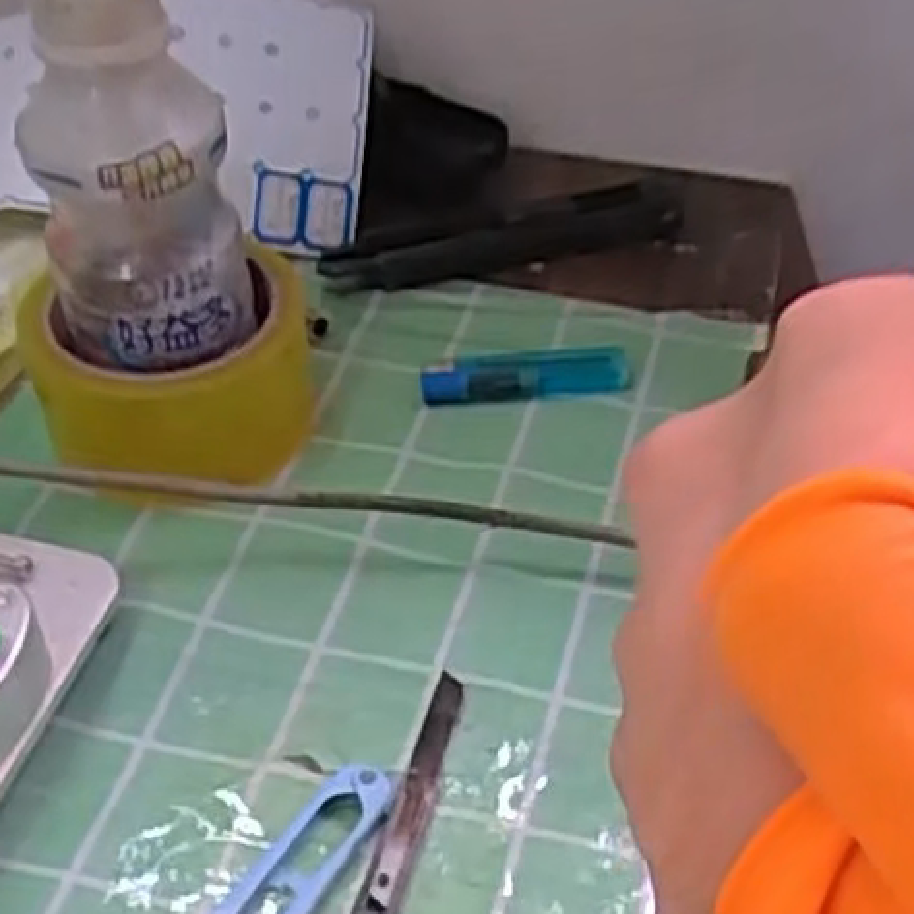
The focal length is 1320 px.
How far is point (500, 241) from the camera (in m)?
0.539
